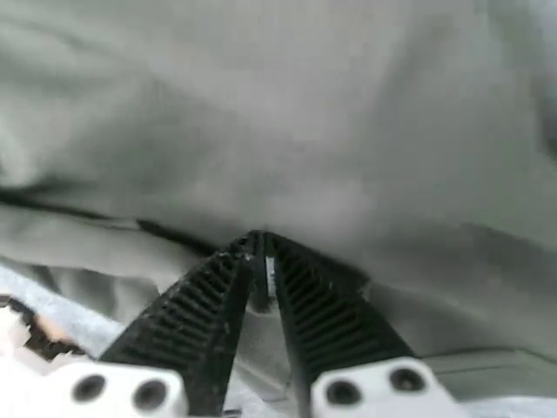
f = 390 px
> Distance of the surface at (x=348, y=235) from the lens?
I'd say 4.8 inches.
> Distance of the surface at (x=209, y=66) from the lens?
I'd say 4.2 inches.
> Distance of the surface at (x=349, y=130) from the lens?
I'd say 4.1 inches.
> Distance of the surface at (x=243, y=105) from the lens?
I'd say 4.3 inches.
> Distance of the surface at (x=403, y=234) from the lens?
I'd say 4.6 inches.
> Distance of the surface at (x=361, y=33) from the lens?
I'd say 3.5 inches.
